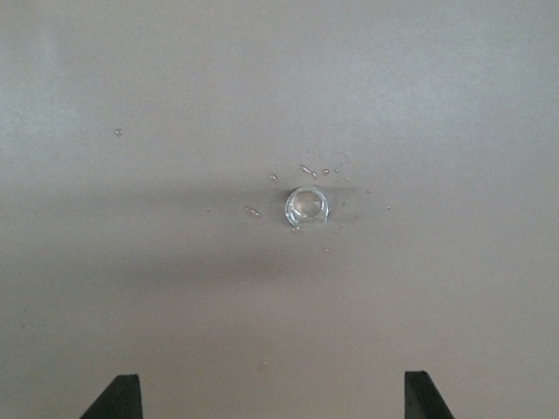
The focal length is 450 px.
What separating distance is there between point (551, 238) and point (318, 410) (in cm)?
40.4

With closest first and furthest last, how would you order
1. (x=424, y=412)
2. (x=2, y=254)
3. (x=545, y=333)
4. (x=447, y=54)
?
1. (x=424, y=412)
2. (x=447, y=54)
3. (x=545, y=333)
4. (x=2, y=254)

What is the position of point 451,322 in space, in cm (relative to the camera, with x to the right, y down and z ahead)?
(23.8, 15.7, 60.3)

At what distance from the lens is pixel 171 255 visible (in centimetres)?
62.5

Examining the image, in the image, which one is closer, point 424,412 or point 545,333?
point 424,412

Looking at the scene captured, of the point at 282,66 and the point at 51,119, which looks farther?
the point at 51,119

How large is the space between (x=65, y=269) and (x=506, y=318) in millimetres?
620

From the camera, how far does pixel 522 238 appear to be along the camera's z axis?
0.574 meters

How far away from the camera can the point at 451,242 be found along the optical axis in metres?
0.584

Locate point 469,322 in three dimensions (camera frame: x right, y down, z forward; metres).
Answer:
(0.263, 0.157, 0.601)

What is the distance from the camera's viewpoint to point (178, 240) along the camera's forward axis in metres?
0.620

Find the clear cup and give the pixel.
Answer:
(306, 207)

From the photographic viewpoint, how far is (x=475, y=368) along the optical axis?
61.1 centimetres

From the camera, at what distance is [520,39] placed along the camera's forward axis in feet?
1.750

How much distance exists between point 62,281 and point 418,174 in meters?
0.515

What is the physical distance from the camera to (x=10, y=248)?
2.122 feet

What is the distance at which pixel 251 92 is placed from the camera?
1.892 ft

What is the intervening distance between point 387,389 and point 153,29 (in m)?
0.582
